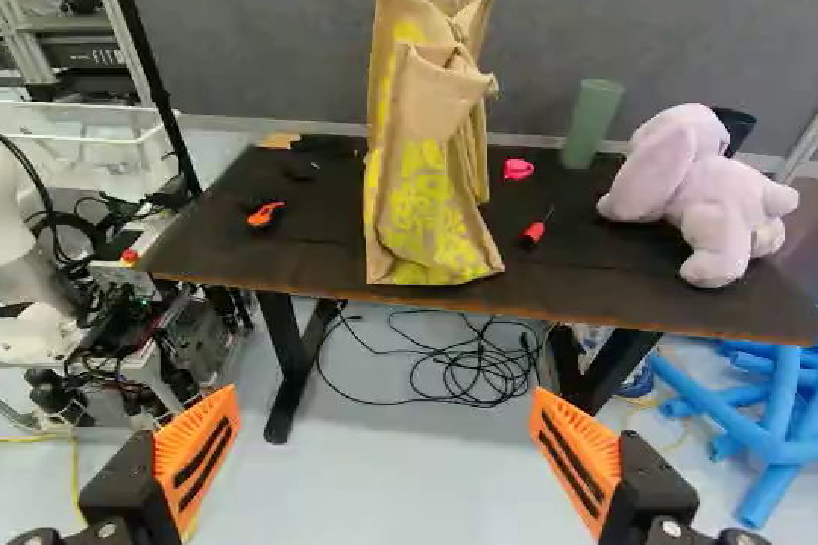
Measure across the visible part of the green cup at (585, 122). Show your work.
Actual size ≈ 8.4 cm
Edges: (571, 119), (607, 129)
Size in the image = √((607 − 571)² + (129 − 119)²) = 37 px
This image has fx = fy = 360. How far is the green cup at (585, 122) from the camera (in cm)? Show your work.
Depth = focal length × actual size / size in the image = 360 × 8.4 / 37 = 81.7 cm
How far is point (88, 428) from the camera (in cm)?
104.1
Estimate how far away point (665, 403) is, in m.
1.110
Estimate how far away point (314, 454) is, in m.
1.019
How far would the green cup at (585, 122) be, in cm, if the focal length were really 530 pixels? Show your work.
Depth = focal length × actual size / size in the image = 530 × 8.4 / 37 = 120.3 cm
